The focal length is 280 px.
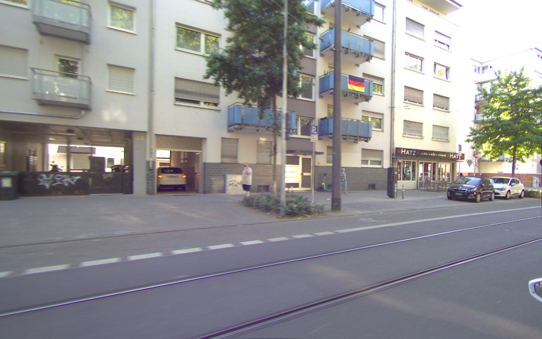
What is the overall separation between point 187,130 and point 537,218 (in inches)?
589

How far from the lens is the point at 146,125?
13645mm

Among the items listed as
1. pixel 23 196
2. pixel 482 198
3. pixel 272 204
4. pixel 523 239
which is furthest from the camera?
pixel 482 198

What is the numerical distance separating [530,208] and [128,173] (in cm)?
1880

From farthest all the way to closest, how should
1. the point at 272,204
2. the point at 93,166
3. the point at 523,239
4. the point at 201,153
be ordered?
the point at 201,153, the point at 93,166, the point at 272,204, the point at 523,239

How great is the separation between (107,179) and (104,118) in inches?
107

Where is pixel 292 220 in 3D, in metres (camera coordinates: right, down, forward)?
(0.61, 1.46, 8.61)

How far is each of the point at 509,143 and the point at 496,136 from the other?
209 cm

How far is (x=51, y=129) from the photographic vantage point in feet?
47.3

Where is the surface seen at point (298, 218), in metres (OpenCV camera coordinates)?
(0.83, 1.46, 9.00)

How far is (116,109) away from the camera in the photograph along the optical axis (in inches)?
504

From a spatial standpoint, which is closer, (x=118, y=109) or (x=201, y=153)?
(x=118, y=109)

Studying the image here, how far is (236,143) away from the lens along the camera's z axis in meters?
16.0

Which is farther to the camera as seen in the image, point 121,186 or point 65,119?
point 121,186

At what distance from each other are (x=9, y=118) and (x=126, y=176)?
4.71m

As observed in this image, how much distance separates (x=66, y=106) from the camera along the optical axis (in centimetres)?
1189

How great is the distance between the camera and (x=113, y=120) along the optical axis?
12.8 meters

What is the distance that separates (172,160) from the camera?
2349 cm

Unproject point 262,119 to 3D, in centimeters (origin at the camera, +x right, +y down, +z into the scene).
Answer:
(-61, -276, 1527)

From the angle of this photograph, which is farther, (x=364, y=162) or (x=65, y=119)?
(x=364, y=162)

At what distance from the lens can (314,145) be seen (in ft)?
61.7

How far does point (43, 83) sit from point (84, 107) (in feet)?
5.57

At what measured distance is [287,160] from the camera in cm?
1804
